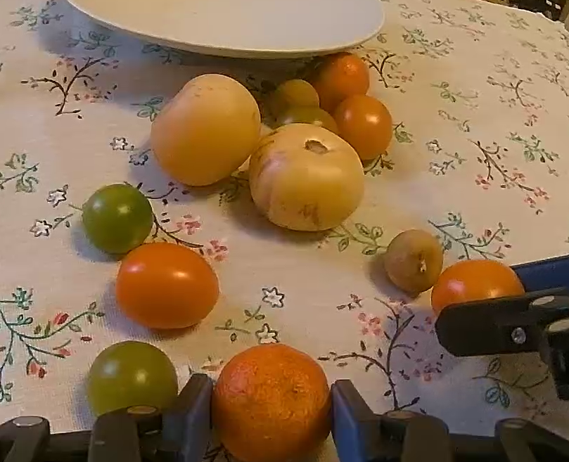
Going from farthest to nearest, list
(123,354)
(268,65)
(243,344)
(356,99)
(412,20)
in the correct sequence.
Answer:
(412,20), (268,65), (356,99), (243,344), (123,354)

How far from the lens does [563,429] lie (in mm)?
187

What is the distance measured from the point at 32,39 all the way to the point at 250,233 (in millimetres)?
195

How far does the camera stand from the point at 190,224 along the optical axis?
0.730 feet

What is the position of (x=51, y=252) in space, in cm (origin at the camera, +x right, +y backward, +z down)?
(-9.3, -19.6, 0.7)

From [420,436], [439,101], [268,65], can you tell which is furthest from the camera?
[439,101]

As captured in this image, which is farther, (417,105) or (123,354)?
(417,105)

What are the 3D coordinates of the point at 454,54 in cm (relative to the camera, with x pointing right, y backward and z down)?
(13.6, -39.0, -14.3)

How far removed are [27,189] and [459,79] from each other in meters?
0.300

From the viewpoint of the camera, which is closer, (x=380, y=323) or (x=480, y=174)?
(x=380, y=323)

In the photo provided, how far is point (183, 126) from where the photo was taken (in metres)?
0.211

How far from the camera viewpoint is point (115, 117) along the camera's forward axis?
0.260m

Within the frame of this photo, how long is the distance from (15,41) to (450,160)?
0.878ft

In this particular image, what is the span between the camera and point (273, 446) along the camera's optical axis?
13.5cm

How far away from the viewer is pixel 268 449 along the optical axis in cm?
13.5

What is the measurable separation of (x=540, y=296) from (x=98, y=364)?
138mm

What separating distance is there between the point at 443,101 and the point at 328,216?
167 mm

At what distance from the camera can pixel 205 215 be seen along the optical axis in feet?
0.747

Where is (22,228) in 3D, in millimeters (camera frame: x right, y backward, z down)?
(-109, -200, -3)

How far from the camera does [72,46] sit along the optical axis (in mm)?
290

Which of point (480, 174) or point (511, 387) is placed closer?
point (511, 387)

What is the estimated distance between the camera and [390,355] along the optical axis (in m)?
0.200

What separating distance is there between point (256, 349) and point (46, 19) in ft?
0.940
